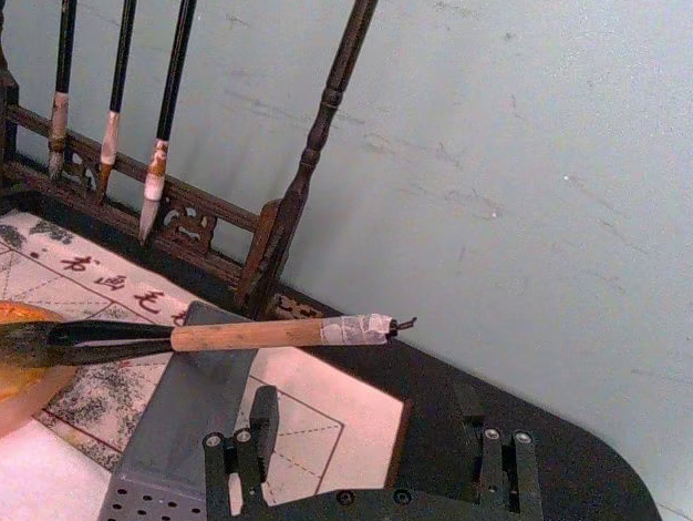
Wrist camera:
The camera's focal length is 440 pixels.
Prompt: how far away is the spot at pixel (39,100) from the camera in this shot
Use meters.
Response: 0.469 m

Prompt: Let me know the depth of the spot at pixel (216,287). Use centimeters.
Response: 40.3 cm

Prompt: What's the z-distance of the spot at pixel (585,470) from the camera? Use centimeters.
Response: 37.5 cm

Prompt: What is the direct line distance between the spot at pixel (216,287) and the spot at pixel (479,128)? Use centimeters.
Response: 27.2 cm

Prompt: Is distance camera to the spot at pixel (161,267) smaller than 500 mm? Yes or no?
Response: yes

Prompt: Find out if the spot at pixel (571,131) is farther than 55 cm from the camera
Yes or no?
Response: no

